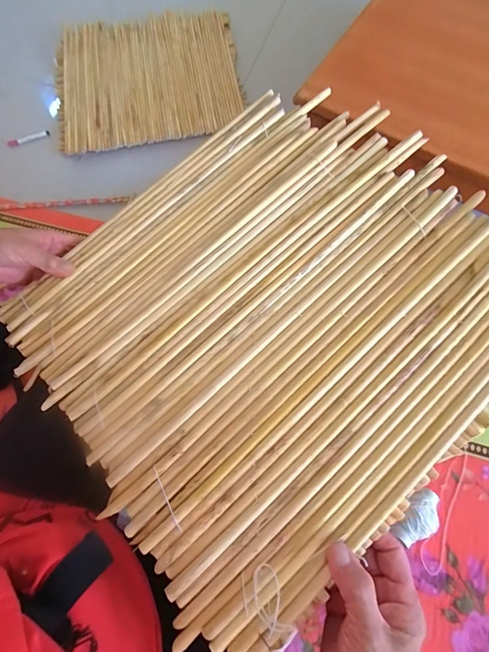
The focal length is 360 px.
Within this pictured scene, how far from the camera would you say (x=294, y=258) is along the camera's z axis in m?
0.405

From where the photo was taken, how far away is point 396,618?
0.278 metres

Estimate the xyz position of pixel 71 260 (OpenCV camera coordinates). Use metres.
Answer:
(-0.222, -0.084, 0.442)

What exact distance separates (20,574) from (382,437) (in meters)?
0.333

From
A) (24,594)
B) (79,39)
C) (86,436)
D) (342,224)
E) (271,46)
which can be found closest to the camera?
(24,594)

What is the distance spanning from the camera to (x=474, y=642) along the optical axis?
0.617 m

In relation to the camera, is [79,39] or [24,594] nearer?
[24,594]

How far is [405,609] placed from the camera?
0.924ft

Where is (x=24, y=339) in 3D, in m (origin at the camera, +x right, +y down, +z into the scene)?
(-0.263, 0.015, 0.413)

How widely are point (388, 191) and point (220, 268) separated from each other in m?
0.217

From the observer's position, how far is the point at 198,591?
0.299 m

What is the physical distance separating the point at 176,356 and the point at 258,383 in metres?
0.092

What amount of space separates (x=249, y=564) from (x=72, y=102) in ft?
3.760

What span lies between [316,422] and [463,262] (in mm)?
227

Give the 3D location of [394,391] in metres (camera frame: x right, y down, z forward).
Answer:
(0.138, 0.059, 0.340)

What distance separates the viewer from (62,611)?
278mm

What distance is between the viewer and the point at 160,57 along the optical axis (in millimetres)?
1011

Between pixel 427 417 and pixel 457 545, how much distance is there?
1.602 feet

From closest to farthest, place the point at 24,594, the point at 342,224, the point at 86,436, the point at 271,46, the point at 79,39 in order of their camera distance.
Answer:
the point at 24,594
the point at 86,436
the point at 342,224
the point at 79,39
the point at 271,46

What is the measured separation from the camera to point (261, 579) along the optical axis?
296 millimetres

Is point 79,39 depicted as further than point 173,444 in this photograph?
Yes

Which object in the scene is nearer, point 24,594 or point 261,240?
point 24,594

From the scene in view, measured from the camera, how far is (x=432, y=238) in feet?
1.308
